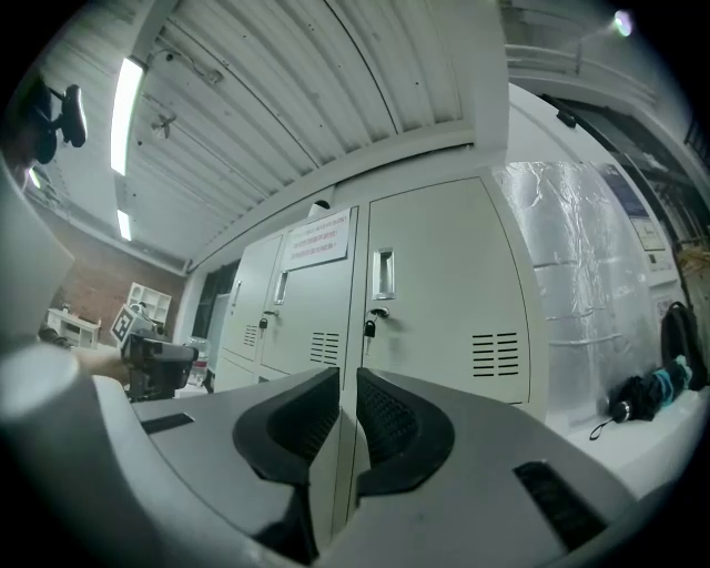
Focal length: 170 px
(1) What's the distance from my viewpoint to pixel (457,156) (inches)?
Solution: 33.6
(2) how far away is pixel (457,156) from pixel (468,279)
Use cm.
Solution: 117.6
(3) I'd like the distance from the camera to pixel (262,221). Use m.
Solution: 1.736
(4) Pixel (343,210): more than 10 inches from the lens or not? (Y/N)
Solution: Y
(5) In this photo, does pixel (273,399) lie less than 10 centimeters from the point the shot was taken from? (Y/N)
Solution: Y
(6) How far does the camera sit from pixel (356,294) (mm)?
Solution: 327
